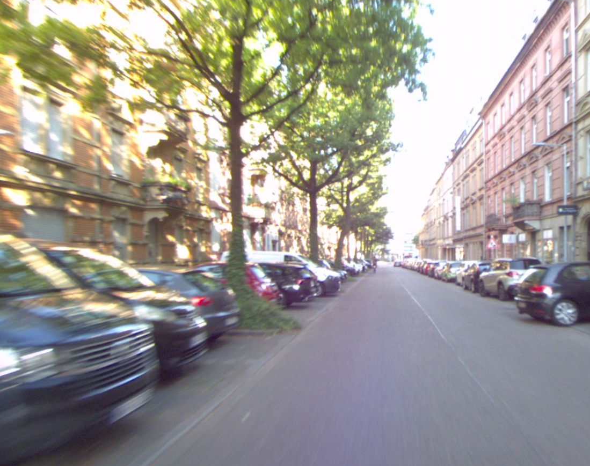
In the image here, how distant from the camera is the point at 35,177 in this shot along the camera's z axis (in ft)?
53.0

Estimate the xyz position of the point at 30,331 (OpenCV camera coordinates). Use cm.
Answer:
(-185, 74, 393)

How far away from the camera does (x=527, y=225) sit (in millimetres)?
29743

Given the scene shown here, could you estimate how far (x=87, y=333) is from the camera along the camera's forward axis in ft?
14.3

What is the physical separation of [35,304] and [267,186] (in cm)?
4058

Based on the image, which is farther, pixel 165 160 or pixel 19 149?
pixel 165 160

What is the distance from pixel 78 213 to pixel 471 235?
41.5 metres

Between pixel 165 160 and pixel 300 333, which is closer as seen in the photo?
pixel 300 333

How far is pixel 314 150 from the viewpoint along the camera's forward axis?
2138cm

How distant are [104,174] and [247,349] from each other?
1280 centimetres

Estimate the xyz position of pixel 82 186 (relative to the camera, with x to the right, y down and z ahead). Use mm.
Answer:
(-6918, -1487, 18359)

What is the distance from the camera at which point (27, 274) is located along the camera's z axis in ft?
16.6

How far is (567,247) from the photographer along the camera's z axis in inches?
888

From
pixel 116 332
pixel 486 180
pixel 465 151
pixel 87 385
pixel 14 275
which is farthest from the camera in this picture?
pixel 465 151

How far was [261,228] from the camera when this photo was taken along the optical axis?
4206 cm

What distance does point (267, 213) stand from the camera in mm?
39286

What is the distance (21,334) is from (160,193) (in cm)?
2107

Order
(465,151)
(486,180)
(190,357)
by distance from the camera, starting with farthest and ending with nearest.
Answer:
(465,151), (486,180), (190,357)

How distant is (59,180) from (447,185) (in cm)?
6231

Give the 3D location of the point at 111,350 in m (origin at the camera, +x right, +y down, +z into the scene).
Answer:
(-1.42, 0.97, 4.25)

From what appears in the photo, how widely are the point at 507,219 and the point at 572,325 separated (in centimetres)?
2829

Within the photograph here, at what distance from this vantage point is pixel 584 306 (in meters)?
10.8

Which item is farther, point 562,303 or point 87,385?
point 562,303
